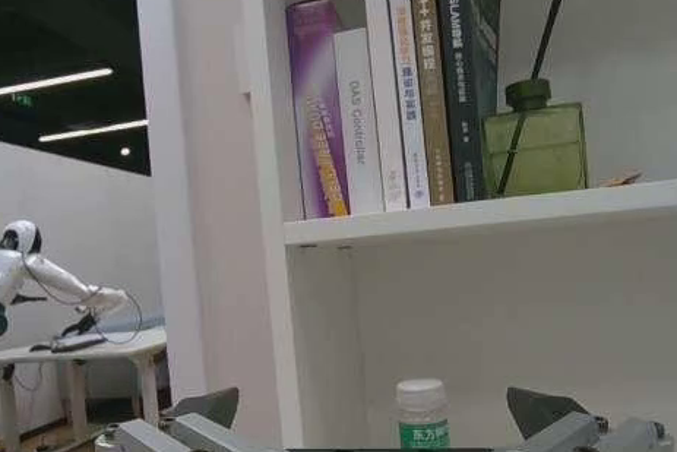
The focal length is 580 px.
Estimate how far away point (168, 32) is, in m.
0.75
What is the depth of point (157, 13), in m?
0.75
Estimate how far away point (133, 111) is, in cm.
646.8
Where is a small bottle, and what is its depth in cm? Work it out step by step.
Position in the image: (421, 397)
Opposite edges: (397, 416), (444, 412)
Size in pixels = sqrt((444 - 397)^2 + (416 - 412)^2) = 47 px
Actual size ≈ 3.8 cm
Depth = focal length * actual size / size in pixels = 580 * 3.8 / 47 = 46.9 cm
